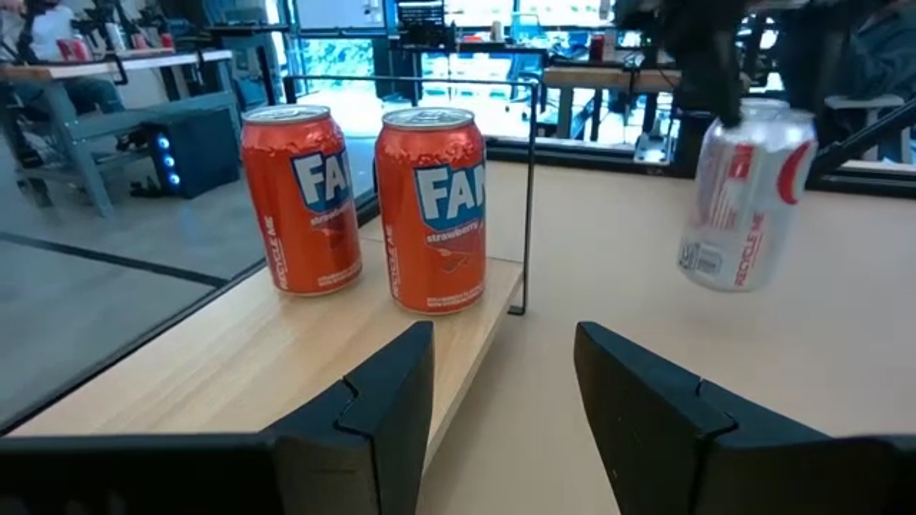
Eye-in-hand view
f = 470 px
- If the photo were cut along a vertical line running between the silver cola can at (754,155) and the red can at (294,149), which piece would hold the silver cola can at (754,155), the left or right one?
- Right.
- In image coordinates where x increases rightward, what sign, negative or positive, does the horizontal displacement from the silver cola can at (754,155) to the red can at (294,149) have?
- Negative.
